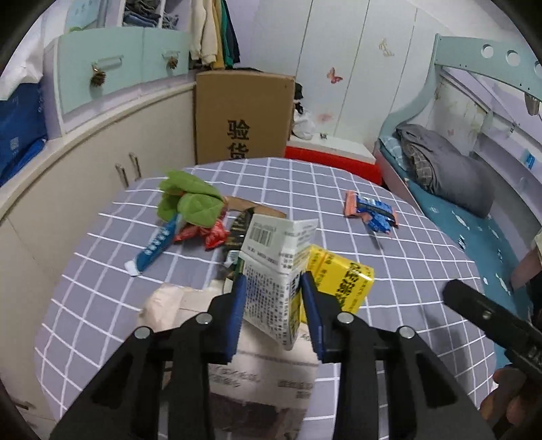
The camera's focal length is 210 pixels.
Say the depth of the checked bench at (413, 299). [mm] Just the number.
183
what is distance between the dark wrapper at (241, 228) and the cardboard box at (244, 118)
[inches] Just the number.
32.3
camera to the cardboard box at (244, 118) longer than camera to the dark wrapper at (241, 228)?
yes
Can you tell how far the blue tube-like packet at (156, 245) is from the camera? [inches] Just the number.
7.0
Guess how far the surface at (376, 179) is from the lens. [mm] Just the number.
1363
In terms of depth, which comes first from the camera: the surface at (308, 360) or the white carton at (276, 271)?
white carton at (276, 271)
